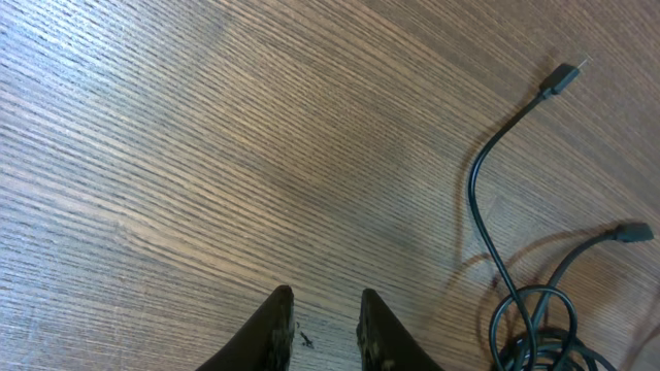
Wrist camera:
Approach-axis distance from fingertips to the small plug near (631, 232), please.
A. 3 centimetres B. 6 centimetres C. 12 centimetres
C. 12 centimetres
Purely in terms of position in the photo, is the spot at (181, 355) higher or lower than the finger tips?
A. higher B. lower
B. lower
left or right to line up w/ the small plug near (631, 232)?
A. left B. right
B. right
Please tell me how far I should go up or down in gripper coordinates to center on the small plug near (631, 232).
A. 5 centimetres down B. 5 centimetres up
A. 5 centimetres down
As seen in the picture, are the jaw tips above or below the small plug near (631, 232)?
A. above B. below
B. below
